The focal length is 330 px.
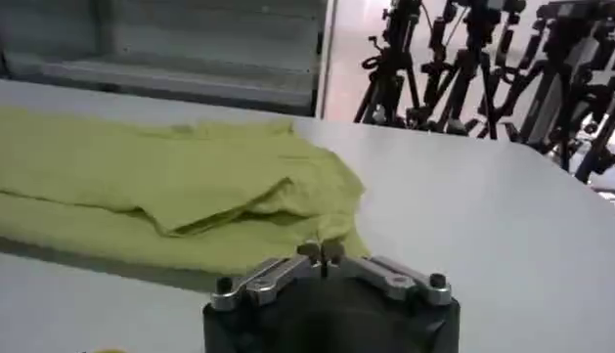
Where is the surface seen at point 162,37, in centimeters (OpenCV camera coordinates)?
(-59.8, -57.3, 134.8)

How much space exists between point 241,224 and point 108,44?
4.818 feet

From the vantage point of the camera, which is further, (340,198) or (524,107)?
(524,107)

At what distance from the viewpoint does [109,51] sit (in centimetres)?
137.4

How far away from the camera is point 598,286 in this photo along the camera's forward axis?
0.829ft

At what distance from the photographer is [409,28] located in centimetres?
91.3

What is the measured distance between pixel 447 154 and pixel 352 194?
0.238 m

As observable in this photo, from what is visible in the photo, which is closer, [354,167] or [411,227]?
[411,227]

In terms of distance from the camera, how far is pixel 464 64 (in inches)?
42.61

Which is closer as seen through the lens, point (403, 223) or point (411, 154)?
point (403, 223)

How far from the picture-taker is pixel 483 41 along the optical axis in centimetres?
105.4

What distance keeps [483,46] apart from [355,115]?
0.534 metres

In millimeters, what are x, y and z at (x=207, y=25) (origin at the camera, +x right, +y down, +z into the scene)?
(-400, -604, 1310)

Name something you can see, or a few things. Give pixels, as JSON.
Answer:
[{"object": "shirt", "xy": [161, 175]}]

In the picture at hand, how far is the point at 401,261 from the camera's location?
261mm

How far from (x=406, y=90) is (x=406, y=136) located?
698 mm

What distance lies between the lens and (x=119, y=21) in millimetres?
1341

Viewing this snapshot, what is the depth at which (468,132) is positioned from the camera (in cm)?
122.0
